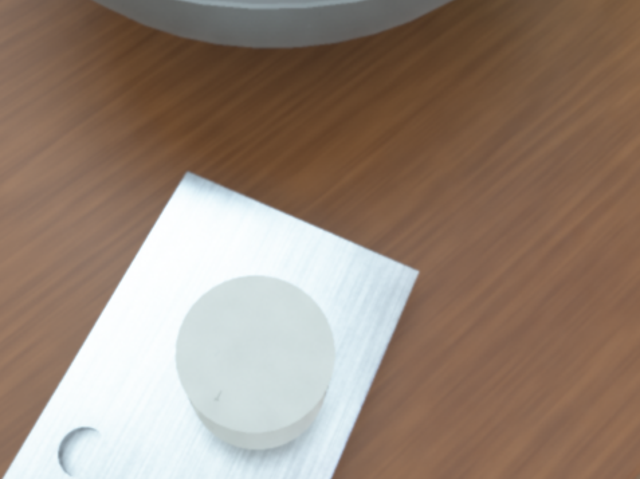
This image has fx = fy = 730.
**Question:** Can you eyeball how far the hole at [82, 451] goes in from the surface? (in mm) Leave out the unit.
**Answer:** 4

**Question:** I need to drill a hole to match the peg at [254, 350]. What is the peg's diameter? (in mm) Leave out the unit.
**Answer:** 35

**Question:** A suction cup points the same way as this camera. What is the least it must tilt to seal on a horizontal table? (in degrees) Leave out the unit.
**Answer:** 24

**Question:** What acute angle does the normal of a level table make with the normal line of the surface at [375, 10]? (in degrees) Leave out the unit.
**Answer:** 83

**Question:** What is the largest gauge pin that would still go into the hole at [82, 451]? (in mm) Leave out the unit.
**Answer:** 12

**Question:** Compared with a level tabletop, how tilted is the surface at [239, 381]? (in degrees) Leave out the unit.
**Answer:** 0

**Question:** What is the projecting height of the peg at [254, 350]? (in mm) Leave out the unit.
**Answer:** 25

